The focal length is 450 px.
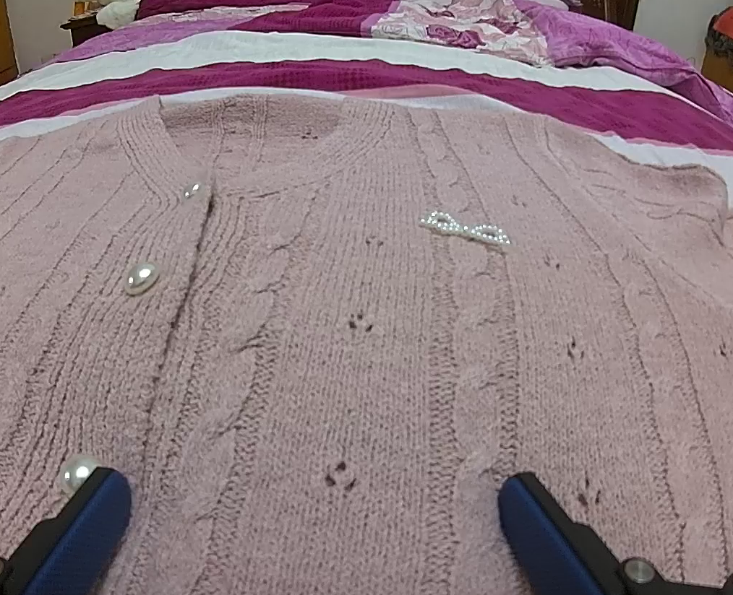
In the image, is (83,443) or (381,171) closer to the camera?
(83,443)

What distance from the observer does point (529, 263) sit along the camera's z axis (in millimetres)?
176

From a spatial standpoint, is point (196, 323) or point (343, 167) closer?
point (196, 323)

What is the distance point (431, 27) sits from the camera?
598mm

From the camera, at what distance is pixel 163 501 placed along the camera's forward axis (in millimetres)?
87

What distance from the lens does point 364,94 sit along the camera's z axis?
32.6 cm

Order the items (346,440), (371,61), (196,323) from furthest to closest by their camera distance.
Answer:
(371,61)
(196,323)
(346,440)

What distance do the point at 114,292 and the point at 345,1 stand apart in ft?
2.886

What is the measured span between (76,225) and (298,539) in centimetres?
17.4

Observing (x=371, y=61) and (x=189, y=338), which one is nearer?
(x=189, y=338)

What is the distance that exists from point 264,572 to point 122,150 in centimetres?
25.4

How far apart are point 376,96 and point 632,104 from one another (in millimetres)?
314

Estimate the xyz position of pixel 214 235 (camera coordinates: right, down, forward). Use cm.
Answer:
(-6.0, -2.6, 17.0)

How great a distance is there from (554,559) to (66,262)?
19.1 centimetres

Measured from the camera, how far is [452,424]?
11.3 centimetres

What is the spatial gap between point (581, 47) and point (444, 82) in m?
0.325

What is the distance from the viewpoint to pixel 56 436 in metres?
0.092

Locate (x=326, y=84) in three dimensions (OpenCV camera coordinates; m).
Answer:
(-0.029, -0.180, 0.339)

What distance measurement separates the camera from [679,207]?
0.789ft

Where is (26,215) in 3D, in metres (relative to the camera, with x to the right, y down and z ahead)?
(-0.177, -0.050, 0.182)

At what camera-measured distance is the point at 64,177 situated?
8.36 inches

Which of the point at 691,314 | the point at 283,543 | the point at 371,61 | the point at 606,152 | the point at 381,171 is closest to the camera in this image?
the point at 283,543

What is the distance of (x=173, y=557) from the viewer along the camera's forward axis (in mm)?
78
